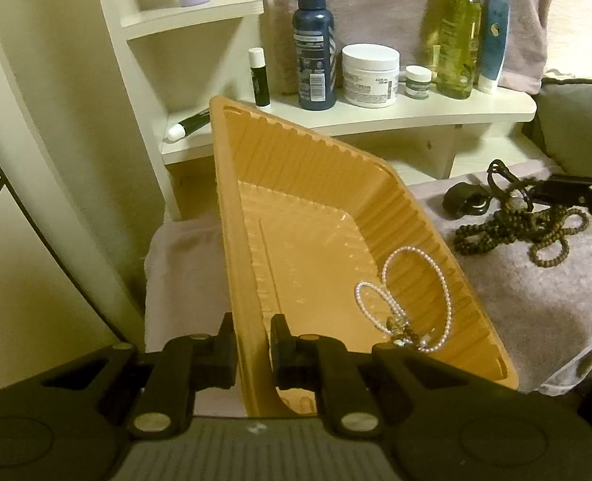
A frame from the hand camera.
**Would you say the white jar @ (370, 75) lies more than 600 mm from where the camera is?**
Nope.

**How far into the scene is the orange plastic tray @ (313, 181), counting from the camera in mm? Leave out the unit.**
354

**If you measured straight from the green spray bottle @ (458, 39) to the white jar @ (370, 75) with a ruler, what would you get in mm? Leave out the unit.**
129

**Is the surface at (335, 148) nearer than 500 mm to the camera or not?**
Yep.

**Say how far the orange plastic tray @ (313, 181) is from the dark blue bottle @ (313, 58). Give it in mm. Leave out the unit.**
126

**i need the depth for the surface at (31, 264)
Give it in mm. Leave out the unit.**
364

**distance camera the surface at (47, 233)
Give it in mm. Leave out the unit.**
407

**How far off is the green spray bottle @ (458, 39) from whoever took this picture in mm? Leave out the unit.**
332

